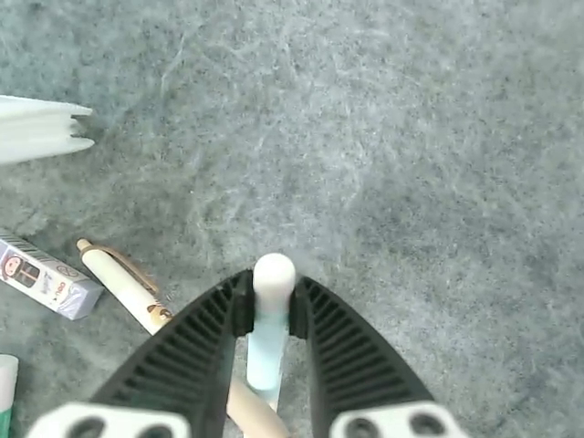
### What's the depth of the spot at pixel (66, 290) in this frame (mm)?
The depth of the spot at pixel (66, 290) is 187 millimetres.

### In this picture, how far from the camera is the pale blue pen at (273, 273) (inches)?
Relative to the camera, the pale blue pen at (273, 273) sits at a depth of 5 inches.

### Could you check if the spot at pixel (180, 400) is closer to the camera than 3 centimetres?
No.

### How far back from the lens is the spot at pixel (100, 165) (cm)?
In this image, the depth of the spot at pixel (100, 165) is roughly 20 centimetres.

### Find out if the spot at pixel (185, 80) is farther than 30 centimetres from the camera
No.

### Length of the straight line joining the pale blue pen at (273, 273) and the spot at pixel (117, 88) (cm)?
The distance from the pale blue pen at (273, 273) to the spot at pixel (117, 88) is 14 centimetres.

